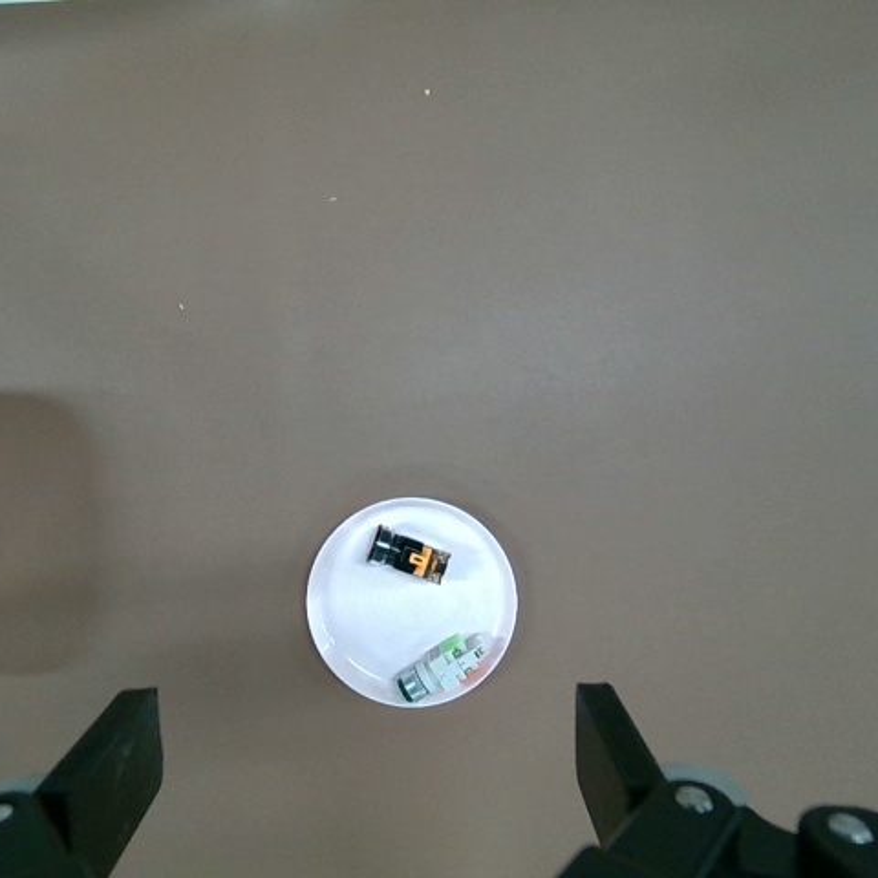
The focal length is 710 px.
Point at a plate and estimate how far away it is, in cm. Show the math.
Pixel: (379, 617)
Edges: (308, 602), (516, 602)
Apparent size = 516 − 308 = 208 px
Actual size ≈ 18.6 cm
Distance from the camera = focal length × actual size ÷ apparent size = 710 × 18.6 ÷ 208 = 63.5 cm
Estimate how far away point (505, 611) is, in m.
0.633
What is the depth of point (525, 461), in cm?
64.0
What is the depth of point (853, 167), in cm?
63.3
